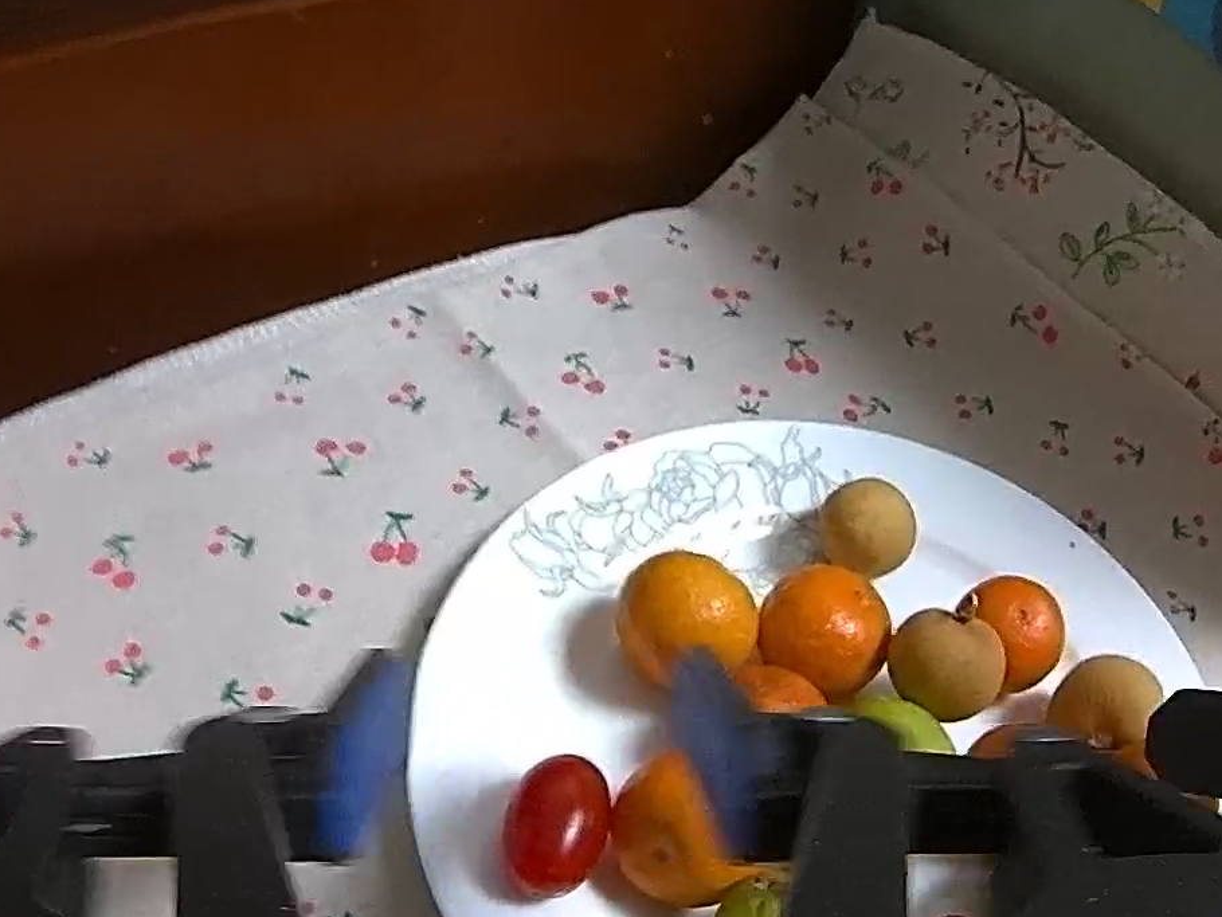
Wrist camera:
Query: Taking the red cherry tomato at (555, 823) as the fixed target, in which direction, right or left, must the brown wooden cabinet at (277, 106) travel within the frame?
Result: right
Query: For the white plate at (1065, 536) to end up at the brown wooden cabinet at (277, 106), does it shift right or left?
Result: left
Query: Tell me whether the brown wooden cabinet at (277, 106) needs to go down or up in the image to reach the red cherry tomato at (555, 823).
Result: down
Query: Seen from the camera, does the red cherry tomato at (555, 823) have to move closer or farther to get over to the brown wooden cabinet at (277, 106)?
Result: farther
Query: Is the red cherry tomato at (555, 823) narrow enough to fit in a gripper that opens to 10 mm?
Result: no
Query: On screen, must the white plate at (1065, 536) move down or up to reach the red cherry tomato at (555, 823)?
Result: down
